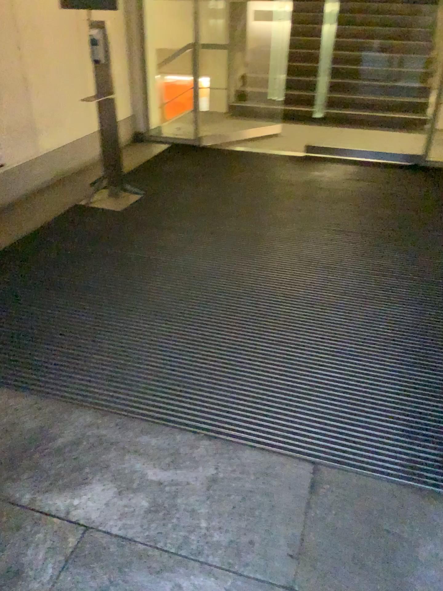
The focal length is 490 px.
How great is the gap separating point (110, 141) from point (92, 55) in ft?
2.14

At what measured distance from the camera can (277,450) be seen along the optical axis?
6.15 ft

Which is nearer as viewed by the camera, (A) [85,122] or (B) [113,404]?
(B) [113,404]

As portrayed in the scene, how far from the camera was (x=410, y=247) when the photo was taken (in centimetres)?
349

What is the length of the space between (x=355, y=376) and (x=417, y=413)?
316mm

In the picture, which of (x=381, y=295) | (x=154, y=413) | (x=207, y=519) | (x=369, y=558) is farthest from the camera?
(x=381, y=295)

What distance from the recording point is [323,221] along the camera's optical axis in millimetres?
3857

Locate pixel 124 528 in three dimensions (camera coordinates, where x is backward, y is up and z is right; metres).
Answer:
(-1.58, -0.77, -0.31)

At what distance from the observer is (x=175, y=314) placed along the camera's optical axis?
2.70m

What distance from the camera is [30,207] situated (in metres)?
3.95

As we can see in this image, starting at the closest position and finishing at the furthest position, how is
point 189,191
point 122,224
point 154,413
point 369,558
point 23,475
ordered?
point 369,558
point 23,475
point 154,413
point 122,224
point 189,191

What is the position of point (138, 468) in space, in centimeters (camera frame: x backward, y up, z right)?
(-179, -66, -30)

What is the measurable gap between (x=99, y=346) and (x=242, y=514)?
3.74 ft

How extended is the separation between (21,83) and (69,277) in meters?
1.86

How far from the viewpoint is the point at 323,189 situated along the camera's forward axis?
177 inches

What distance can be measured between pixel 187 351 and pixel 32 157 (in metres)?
2.62

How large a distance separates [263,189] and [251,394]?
2.71 m

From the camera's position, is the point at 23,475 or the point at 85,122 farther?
the point at 85,122

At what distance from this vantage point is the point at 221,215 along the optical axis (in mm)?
3943

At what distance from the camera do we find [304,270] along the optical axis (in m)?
3.16

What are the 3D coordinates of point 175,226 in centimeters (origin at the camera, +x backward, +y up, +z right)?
(-372, 48, -34)

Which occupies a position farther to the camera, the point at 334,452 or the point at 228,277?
the point at 228,277

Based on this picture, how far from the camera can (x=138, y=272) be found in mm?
3086
